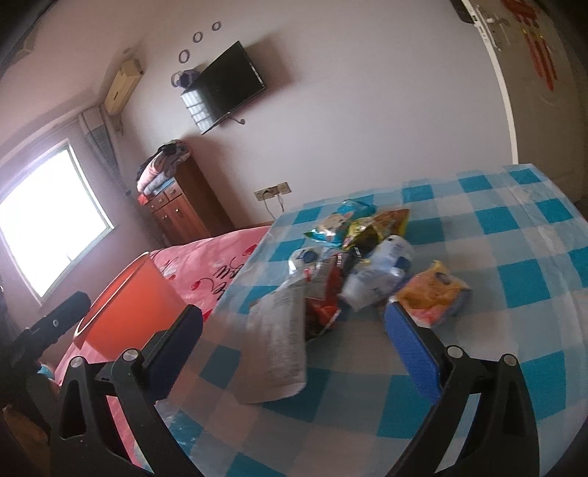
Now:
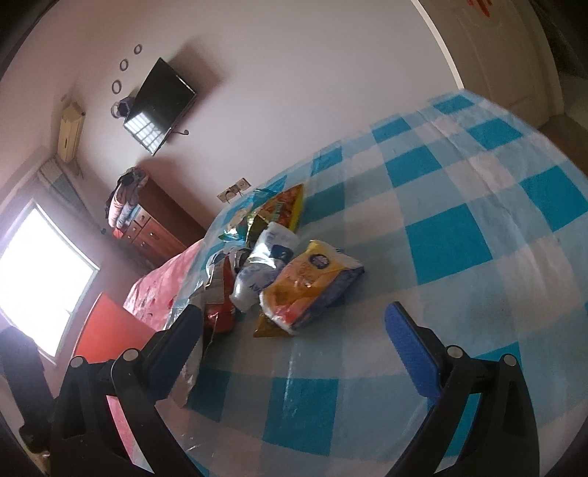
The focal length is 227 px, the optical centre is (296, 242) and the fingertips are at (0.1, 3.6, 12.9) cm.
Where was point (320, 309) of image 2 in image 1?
[447, 316]
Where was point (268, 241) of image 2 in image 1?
[394, 252]
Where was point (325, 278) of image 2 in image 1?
[451, 292]
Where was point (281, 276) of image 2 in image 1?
[411, 284]
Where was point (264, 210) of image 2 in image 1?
[378, 222]
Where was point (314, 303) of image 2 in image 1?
[447, 311]
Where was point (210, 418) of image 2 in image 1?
[296, 418]
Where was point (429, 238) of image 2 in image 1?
[513, 277]
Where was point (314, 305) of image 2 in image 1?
[447, 312]
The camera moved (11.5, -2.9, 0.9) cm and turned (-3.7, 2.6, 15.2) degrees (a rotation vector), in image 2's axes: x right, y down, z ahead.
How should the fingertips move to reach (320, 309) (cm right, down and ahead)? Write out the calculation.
Same point in image 1: (447, 316)
Lens distortion: too large to triangulate
Depth ≈ 15.5 cm
Right of the camera = (x − centre x) × depth ÷ focal length = (320 − 296) × 15.5 ÷ 227 = 1.6 cm
Down from the camera = (y − centre y) × depth ÷ focal length = (309 − 242) × 15.5 ÷ 227 = 4.6 cm
Offset = (right, down, depth) − fingertips = (1.6, 4.6, 15.5) − (0.1, 3.6, 12.9) = (1.5, 1.0, 2.6) cm
Would closing now pinch that exact spot? no
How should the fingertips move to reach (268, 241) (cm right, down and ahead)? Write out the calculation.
Same point in image 1: (394, 252)
Lens distortion: small
Without the rotation = (394, 252) rotated by (3.7, -2.6, -15.2) degrees = (380, 213)
Disparity in x = 380 − 268 = 112 px
Pixels from centre = 380 − 296 = 84 px
Depth = (focal length × move right − pixels from centre × move ahead) ÷ disparity = (227 × 11.5 − 84 × 0.9) ÷ 112 = (2610.5 − 75.6) ÷ 112 = 2534.9 ÷ 112 = 22.6 cm
Right of the camera = (x − centre x) × depth ÷ focal length = (268 − 296) × 22.6 ÷ 227 = -2.8 cm
Down from the camera = (y − centre y) × depth ÷ focal length = (241 − 242) × 22.6 ÷ 227 = -0.1 cm
Offset = (right, down, depth) − fingertips = (-2.8, -0.1, 22.6) − (0.1, 3.6, 12.9) = (-2.9, -3.7, 9.7) cm
Would closing now pinch that exact spot? no
